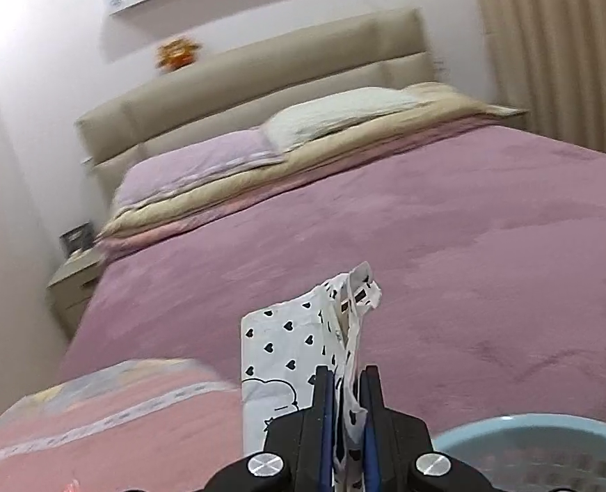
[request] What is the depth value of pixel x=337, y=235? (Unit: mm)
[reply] 1109
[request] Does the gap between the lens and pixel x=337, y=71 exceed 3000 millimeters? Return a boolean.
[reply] false
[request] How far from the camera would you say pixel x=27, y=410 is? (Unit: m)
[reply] 0.462
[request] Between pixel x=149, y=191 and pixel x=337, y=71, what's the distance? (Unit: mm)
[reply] 1116
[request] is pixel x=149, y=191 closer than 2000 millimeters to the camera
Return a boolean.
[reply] true
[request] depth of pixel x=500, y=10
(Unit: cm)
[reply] 194.5
